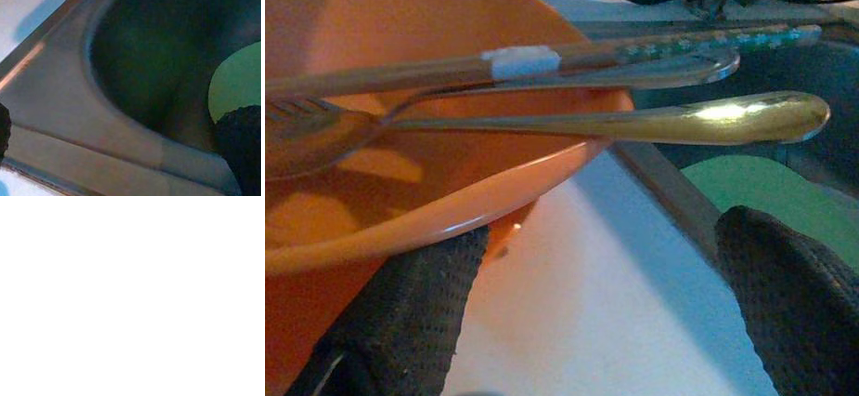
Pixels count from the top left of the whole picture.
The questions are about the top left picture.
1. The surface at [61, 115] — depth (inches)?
5.7 inches
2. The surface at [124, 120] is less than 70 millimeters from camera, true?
nope
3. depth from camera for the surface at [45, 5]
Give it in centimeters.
24.8 centimeters
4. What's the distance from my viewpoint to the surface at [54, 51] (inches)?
7.5 inches
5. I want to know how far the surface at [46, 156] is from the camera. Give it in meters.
0.130 meters
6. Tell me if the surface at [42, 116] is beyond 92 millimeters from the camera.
yep
